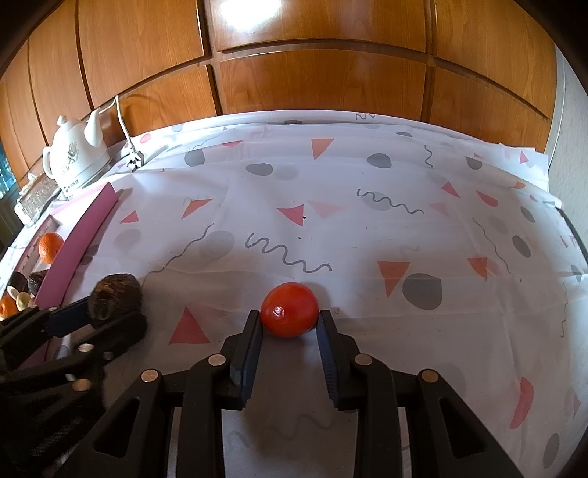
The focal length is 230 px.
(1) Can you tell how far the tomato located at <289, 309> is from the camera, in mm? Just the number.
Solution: 107
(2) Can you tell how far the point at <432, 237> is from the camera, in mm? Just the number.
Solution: 156
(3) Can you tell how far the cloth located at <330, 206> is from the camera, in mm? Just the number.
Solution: 189
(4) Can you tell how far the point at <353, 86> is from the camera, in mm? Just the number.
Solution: 285
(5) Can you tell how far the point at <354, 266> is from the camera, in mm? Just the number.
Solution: 145
